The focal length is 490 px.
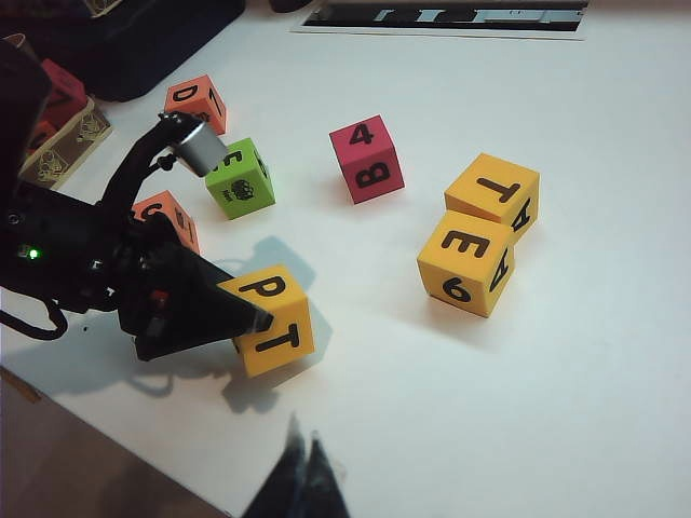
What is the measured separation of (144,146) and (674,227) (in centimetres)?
36.4

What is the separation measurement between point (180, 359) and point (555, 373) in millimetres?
288

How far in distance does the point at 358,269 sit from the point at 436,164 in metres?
0.14

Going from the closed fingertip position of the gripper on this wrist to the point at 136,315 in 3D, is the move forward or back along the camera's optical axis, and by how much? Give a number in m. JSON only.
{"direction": "forward", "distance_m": 0.156}

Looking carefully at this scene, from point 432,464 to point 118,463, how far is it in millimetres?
1128

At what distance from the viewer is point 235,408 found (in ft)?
1.21

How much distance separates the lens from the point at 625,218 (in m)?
0.38

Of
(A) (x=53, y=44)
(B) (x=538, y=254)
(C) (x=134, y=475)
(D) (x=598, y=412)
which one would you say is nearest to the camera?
(D) (x=598, y=412)

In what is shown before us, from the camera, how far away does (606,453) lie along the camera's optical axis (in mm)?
287

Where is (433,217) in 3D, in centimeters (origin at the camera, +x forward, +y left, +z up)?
(43.0, -7.2, 3.5)

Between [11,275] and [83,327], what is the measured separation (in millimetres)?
231

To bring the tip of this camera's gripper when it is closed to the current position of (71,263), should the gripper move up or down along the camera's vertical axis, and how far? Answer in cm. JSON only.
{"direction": "up", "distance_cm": 3.4}

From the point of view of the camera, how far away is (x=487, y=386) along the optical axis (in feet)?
1.08

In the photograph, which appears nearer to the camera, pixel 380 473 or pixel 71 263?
pixel 71 263

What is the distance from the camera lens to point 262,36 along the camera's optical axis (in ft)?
2.39

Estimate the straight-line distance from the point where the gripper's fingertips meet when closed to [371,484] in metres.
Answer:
0.24

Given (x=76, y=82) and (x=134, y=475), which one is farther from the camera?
(x=134, y=475)

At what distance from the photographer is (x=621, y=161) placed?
413 millimetres

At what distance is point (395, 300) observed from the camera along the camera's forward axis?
388 millimetres

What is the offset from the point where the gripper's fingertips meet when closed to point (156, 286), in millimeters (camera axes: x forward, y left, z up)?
(159, 92, 22)

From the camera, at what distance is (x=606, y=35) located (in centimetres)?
52.0

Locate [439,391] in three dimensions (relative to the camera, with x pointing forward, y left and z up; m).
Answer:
(0.335, -0.060, -0.091)

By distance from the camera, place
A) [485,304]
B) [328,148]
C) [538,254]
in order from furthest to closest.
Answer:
[328,148] → [538,254] → [485,304]

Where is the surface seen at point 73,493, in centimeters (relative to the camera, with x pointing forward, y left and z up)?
(116.8, 66.0, -56.2)

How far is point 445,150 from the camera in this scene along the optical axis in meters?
0.48

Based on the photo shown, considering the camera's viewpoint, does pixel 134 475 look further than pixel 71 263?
Yes

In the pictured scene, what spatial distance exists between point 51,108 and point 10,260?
1.509 feet
